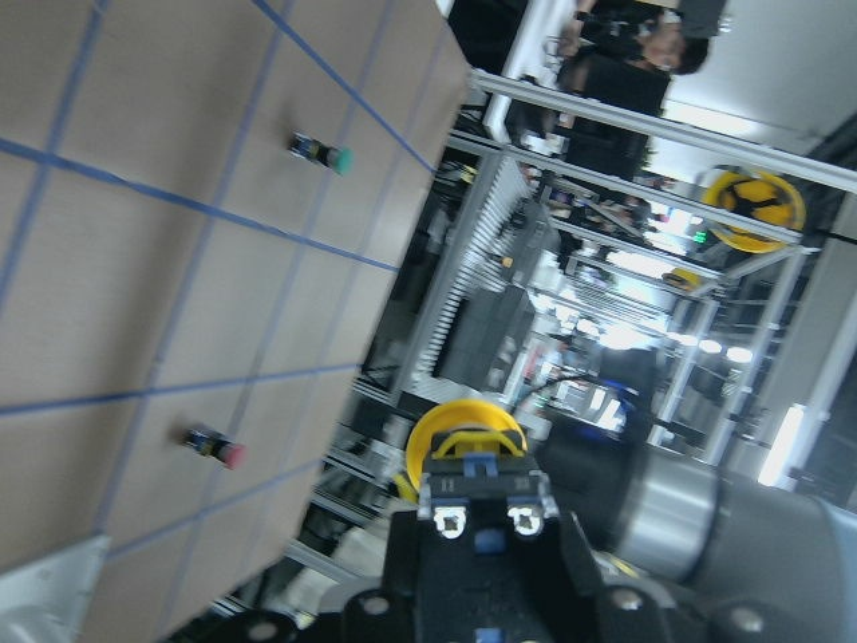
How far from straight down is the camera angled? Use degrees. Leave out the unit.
75

